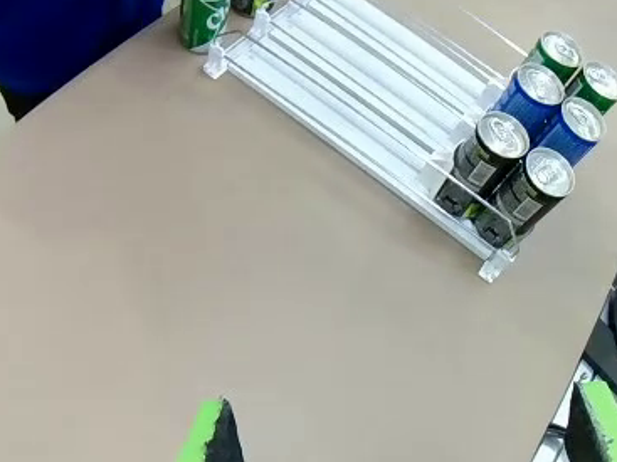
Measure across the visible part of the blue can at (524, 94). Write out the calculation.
Actual size ≈ 5.2 cm
Edges: (508, 83), (553, 113)
Size in the image = √((553 − 508)² + (113 − 83)²) = 54 px
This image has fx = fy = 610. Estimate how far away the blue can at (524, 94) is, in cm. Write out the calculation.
Depth = focal length × actual size / size in the image = 610 × 5.2 / 54 = 58.7 cm
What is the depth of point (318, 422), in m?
0.497
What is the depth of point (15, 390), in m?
0.433
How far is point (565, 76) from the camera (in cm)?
60.5
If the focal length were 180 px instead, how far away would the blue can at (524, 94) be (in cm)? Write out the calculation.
Depth = focal length × actual size / size in the image = 180 × 5.2 / 54 = 17.3 cm
